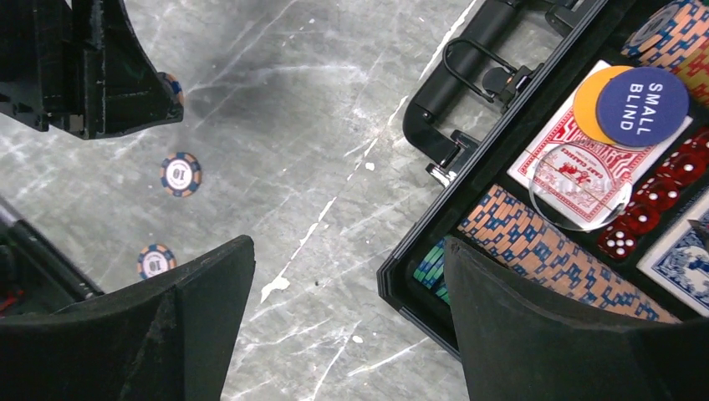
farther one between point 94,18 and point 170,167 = Point 170,167
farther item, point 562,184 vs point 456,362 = Point 456,362
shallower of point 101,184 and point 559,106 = Point 559,106
